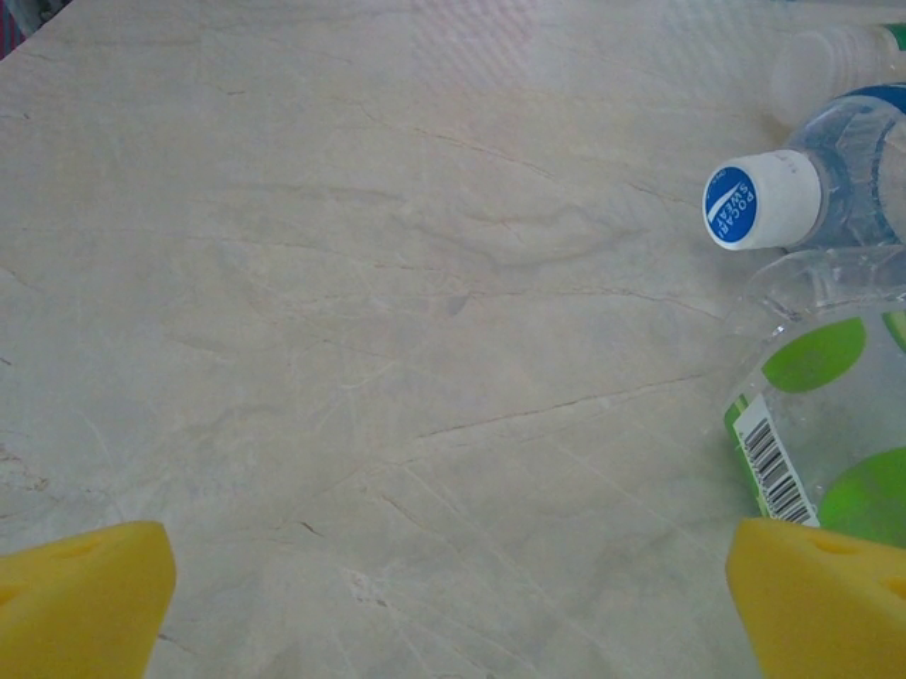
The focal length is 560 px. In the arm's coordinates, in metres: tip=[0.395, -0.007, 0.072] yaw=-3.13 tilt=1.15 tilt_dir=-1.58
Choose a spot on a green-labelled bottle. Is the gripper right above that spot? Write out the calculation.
Green-labelled bottle: at (828, 426)
Spot straight below the gripper: (439, 627)
Offset right in the image: about 0.082 m
Offset up in the image: about 0.029 m
Image right, in the arm's axes = (cos(yaw), sin(yaw)) = (cos(-3.13), sin(-3.13)) = (-1.000, -0.012)
Image up, in the arm's axes = (-sin(yaw), cos(yaw)) = (0.012, -1.000)
Move = offset right * image right + offset up * image up = 0.082 * (-1.000, -0.012) + 0.029 * (0.012, -1.000) = (-0.082, -0.030) m
Target = tip + move = (0.395, -0.007) + (-0.082, -0.030) = (0.313, -0.037) m
Length of the move = sqrt((-0.082)^2 + (-0.030)^2) = 0.087 m
Lined up (within 0.02 m)? 0.087 >= 0.02, so no
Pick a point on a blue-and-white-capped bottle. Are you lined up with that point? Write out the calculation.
Blue-and-white-capped bottle: at (765, 198)
Spot straight below the gripper: (439, 627)
Offset right in the image: about 0.098 m
Offset up in the image: about 0.110 m
Image right, in the arm's axes = (cos(yaw), sin(yaw)) = (cos(-3.13), sin(-3.13)) = (-1.000, -0.012)
Image up, in the arm's axes = (-sin(yaw), cos(yaw)) = (0.012, -1.000)
Move = offset right * image right + offset up * image up = 0.098 * (-1.000, -0.012) + 0.110 * (0.012, -1.000) = (-0.097, -0.111) m
Target = tip + move = (0.395, -0.007) + (-0.097, -0.111) = (0.298, -0.118) m
Length of the move = sqrt((-0.097)^2 + (-0.111)^2) = 0.147 m
Lined up (within 0.02 m)? 0.147 >= 0.02, so no
